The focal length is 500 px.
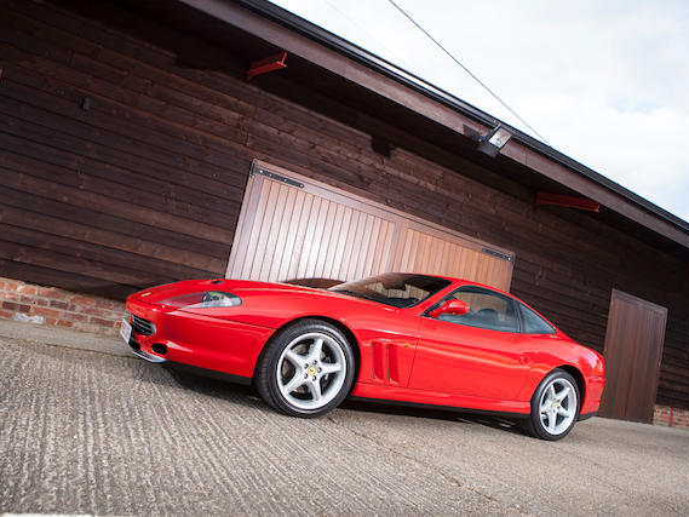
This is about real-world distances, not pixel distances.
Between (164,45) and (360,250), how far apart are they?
351 centimetres

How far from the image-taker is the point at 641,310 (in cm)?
1059

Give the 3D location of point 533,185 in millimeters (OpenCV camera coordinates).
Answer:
(3300, -1269, 8659)

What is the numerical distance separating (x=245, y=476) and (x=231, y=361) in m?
1.17

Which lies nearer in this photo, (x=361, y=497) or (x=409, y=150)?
(x=361, y=497)

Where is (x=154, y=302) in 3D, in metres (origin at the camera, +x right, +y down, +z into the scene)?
(-1.25, 0.29, 3.26)

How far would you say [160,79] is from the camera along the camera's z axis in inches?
224

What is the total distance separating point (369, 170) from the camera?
712cm

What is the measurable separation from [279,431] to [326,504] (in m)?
0.93

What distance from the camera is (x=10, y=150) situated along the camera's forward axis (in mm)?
5064

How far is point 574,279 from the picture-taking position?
31.3 feet

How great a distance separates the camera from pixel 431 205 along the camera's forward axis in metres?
7.67

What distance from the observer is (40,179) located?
5180 millimetres

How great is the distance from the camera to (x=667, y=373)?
11.2 meters

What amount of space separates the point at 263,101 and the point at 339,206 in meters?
1.69

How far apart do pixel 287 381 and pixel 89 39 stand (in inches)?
173

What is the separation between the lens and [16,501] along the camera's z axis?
1395 millimetres

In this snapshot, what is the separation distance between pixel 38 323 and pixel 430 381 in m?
4.05

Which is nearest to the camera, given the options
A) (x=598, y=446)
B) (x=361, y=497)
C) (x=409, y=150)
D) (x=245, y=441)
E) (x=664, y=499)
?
(x=361, y=497)

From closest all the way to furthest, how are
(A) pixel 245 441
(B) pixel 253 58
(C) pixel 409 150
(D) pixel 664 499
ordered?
(A) pixel 245 441 → (D) pixel 664 499 → (B) pixel 253 58 → (C) pixel 409 150

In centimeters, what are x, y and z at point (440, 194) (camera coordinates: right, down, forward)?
(150, -100, 776)

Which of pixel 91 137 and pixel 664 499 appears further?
pixel 91 137

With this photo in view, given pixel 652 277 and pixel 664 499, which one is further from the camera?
pixel 652 277
